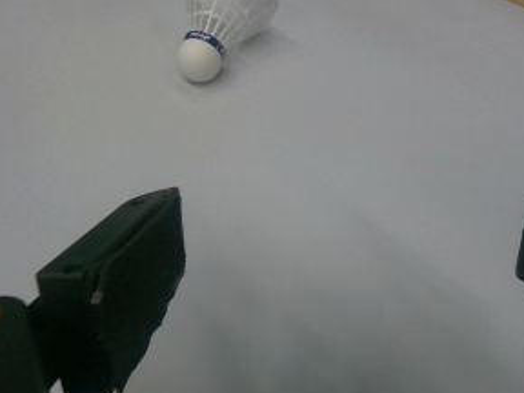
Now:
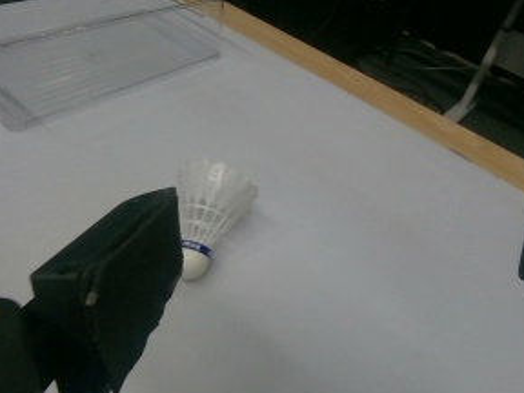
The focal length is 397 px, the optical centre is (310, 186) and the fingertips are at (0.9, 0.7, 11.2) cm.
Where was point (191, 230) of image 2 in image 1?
[200, 21]
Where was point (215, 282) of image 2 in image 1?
[227, 89]
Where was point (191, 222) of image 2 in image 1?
[199, 14]
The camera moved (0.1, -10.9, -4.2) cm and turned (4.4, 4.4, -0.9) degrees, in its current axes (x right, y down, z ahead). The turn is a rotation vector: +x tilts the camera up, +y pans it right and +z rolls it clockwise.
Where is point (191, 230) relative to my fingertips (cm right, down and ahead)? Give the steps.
In image 1: (200, 21)
Lens distortion: small
Without the rotation = (200, 21) rotated by (-4.4, -4.4, 0.9) degrees = (172, 50)
Disparity in y = 50 − 230 = -180 px
Pixels from centre = 50 − 186 = -136 px
Depth = (focal length × move down − pixels from centre × move ahead) ÷ disparity = (397 × (-10.9) − (-136) × (-4.2)) ÷ (-180) = (-4327.3 − 571.2) ÷ (-180) = -4898.5 ÷ (-180) = 27.2 cm
Right of the camera = (x − centre x) × depth ÷ focal length = (191 − 310) × 27.2 ÷ 397 = -8.2 cm
Down from the camera = (y − centre y) × depth ÷ focal length = (230 − 186) × 27.2 ÷ 397 = 3.0 cm
From the fingertips = (right, down, depth) − fingertips = (-8.2, 3.0, 27.2) − (0.9, 0.7, 11.2) = (-9.1, 2.3, 16.0) cm
Between the fingers? no
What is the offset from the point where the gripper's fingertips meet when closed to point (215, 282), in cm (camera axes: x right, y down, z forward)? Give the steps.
In image 1: (227, 89)
Lens distortion: small
Without the rotation = (227, 89) rotated by (-4.4, -4.4, 0.9) degrees = (197, 118)
Disparity in y = 118 − 282 = -164 px
Pixels from centre = 118 − 186 = -68 px
Depth = (focal length × move down − pixels from centre × move ahead) ÷ disparity = (397 × (-10.9) − (-68) × (-4.2)) ÷ (-164) = (-4327.3 − 285.6) ÷ (-164) = -4612.9 ÷ (-164) = 28.1 cm
Right of the camera = (x − centre x) × depth ÷ focal length = (215 − 310) × 28.1 ÷ 397 = -6.7 cm
Down from the camera = (y − centre y) × depth ÷ focal length = (282 − 186) × 28.1 ÷ 397 = 6.8 cm
From the fingertips = (right, down, depth) − fingertips = (-6.7, 6.8, 28.1) − (0.9, 0.7, 11.2) = (-7.6, 6.1, 16.9) cm
Between the fingers? no
